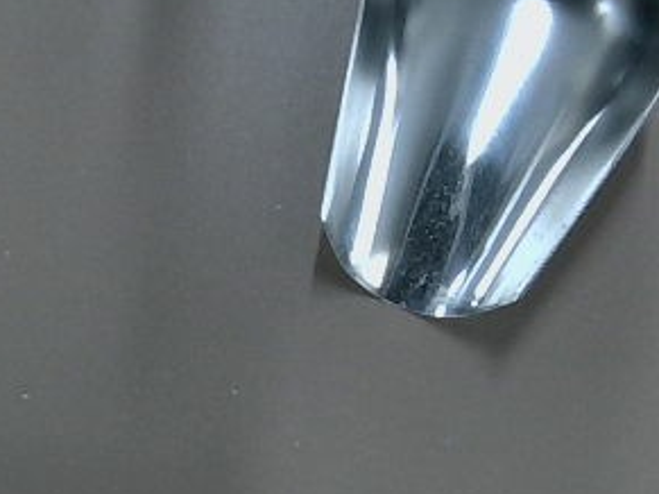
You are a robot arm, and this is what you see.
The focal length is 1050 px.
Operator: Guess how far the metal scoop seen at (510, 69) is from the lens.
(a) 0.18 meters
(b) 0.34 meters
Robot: b
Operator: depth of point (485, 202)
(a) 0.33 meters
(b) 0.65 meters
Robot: a
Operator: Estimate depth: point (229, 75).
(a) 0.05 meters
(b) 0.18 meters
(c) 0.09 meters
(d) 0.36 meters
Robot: d
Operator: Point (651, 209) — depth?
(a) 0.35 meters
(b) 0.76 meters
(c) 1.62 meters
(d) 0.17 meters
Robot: a
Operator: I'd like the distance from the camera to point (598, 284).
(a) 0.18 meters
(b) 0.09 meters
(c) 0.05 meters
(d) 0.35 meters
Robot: d
